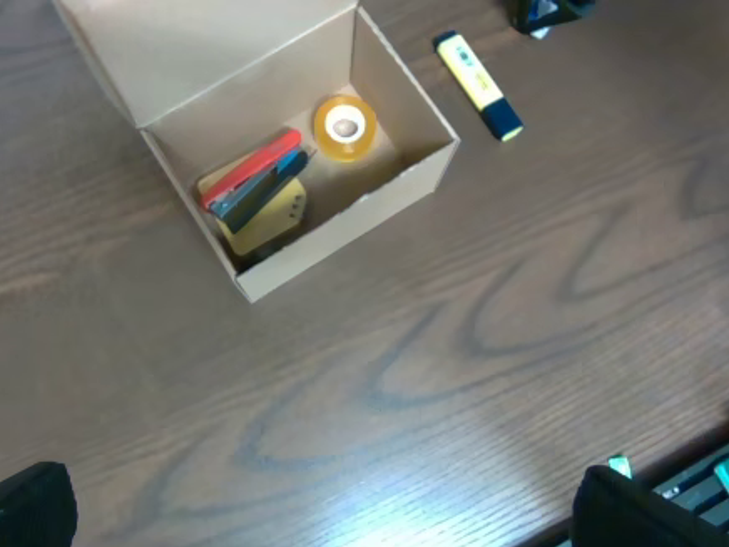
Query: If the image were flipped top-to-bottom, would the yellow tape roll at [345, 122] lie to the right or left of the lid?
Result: right
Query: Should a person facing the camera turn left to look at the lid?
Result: no
